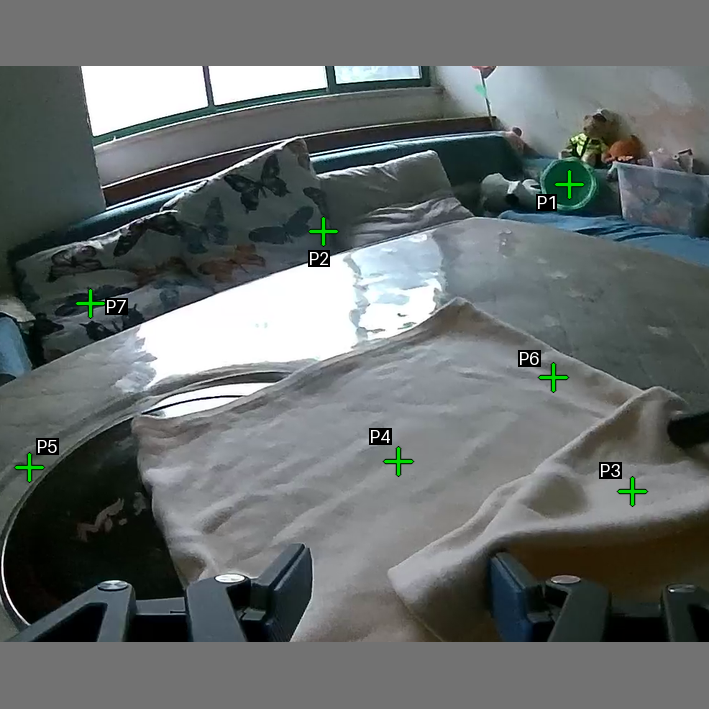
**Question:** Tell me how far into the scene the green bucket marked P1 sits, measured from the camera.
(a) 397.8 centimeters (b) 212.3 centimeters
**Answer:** (b) 212.3 centimeters

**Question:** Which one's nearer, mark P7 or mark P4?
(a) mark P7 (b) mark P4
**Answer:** (b) mark P4

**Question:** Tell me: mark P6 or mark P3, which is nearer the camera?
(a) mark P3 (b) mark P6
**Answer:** (a) mark P3

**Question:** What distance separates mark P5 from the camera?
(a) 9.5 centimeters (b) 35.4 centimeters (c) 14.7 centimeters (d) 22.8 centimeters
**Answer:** (b) 35.4 centimeters

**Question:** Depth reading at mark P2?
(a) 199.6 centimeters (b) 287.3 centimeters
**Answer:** (a) 199.6 centimeters

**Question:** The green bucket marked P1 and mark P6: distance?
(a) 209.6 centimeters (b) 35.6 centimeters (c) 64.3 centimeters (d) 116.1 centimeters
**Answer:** (a) 209.6 centimeters

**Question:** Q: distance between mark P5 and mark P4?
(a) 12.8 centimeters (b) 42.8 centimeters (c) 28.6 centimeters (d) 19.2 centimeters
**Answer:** (c) 28.6 centimeters

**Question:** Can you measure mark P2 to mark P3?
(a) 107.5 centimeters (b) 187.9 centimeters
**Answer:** (b) 187.9 centimeters

